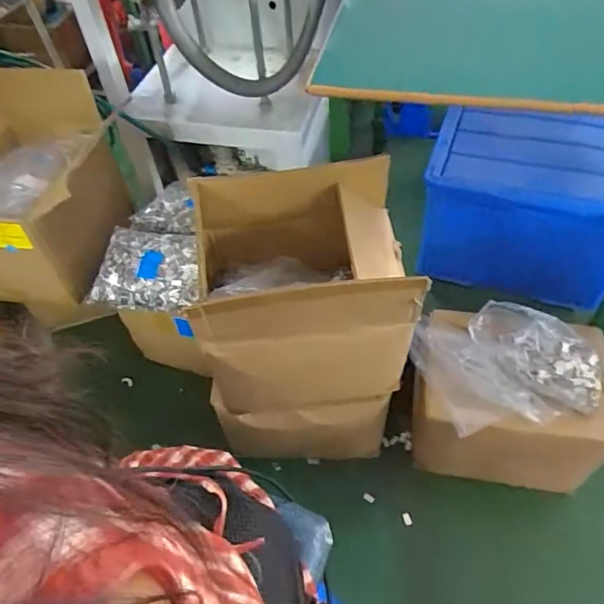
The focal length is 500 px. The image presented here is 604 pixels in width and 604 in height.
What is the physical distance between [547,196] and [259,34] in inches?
33.03

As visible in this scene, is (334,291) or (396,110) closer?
(334,291)

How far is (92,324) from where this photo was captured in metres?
1.169

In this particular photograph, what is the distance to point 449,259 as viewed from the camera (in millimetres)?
1150

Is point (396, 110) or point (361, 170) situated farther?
point (396, 110)

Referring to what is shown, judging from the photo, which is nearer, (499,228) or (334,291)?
(334,291)

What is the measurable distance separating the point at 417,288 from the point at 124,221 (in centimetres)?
76.5

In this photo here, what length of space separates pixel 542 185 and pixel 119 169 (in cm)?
98.7

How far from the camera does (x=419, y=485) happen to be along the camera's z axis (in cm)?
106.2

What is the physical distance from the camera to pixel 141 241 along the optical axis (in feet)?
3.394

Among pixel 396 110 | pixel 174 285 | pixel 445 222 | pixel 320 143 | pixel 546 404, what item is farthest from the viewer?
pixel 396 110

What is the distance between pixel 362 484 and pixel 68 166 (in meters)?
0.906

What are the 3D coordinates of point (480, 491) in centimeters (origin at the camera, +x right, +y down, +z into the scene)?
(49.2, 52.1, 139.0)

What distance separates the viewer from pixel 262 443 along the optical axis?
104.1 cm

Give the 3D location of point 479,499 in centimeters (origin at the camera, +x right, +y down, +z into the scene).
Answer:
(48.3, 53.7, 137.4)

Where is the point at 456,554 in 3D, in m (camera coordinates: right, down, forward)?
(0.318, 0.520, 1.039)

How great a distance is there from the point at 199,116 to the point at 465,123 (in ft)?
2.027

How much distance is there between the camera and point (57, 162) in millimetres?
1061

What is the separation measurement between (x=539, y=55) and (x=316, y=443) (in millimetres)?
1180

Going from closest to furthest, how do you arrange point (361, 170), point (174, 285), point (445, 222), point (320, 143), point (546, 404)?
point (361, 170) → point (546, 404) → point (174, 285) → point (445, 222) → point (320, 143)

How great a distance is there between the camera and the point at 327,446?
3.481 ft

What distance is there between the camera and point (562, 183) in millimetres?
978

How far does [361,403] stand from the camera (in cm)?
93.2
